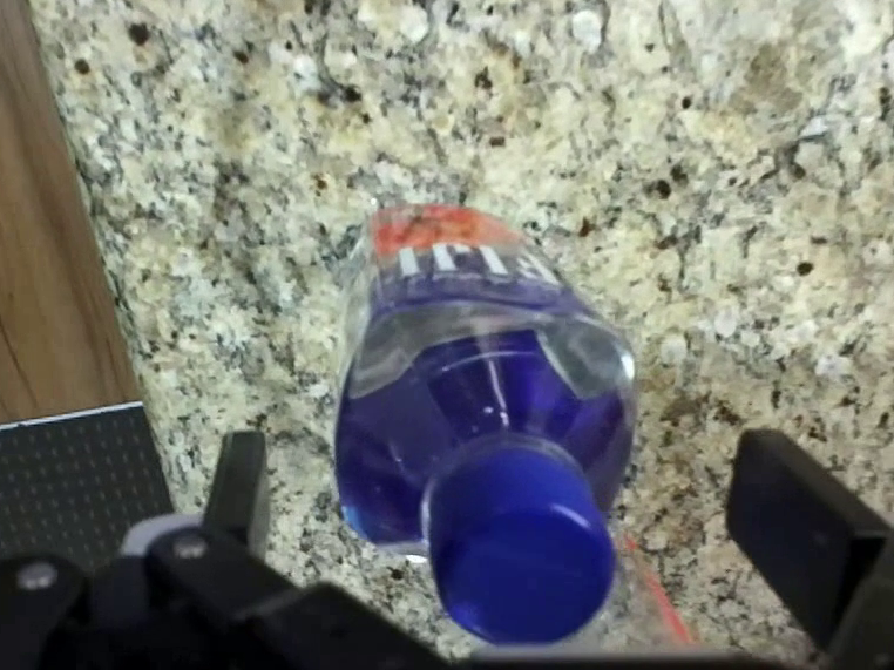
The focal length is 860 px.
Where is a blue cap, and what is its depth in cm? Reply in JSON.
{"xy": [519, 536], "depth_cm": 13.8}
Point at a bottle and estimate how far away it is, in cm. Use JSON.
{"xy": [487, 399], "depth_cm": 16.7}
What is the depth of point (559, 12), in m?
0.274
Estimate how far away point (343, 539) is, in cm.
34.5
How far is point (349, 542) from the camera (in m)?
0.345
